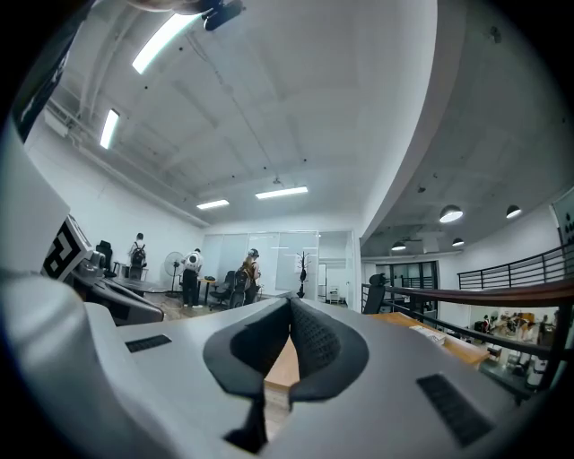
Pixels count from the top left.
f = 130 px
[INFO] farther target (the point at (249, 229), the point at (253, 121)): point at (249, 229)
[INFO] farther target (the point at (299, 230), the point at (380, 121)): point at (299, 230)
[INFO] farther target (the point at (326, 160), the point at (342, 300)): point at (342, 300)
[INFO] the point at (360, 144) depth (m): 2.63
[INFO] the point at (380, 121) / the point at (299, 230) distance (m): 3.31
